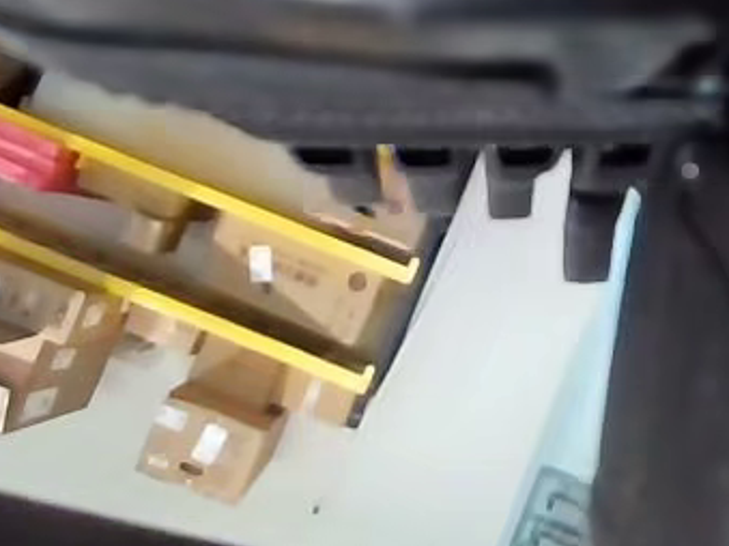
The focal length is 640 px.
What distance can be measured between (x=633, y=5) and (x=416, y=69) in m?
0.018

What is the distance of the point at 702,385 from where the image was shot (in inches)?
2.02

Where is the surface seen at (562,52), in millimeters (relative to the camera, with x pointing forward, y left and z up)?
(49, -16, 18)

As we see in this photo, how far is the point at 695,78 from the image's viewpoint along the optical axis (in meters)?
0.050

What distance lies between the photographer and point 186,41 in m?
0.054

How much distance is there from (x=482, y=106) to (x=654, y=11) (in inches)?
0.70

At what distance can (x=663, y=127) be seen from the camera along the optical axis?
58 mm

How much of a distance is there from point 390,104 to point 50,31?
0.027 metres

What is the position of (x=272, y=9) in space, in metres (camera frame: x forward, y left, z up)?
(0.050, 0.007, 0.020)

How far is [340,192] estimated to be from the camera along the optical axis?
0.106m

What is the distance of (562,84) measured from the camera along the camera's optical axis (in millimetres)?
54

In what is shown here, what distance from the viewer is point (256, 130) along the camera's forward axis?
0.232 feet

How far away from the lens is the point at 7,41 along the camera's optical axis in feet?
0.186

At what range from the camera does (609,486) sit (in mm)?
72

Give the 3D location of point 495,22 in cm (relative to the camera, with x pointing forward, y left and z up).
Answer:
(4.7, -1.0, 1.9)
